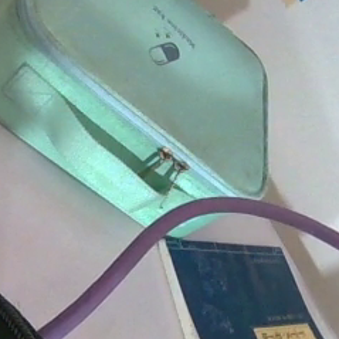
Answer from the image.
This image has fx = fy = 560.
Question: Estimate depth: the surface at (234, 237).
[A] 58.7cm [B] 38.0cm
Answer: [A]

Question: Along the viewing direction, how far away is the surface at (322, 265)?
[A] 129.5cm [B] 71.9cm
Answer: [B]

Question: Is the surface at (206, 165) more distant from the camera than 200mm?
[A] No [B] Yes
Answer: [B]

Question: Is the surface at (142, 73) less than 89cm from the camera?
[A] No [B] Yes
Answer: [B]

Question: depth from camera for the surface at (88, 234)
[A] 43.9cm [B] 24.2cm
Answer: [A]

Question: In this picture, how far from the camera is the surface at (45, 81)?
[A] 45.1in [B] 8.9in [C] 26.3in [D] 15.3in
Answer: [D]

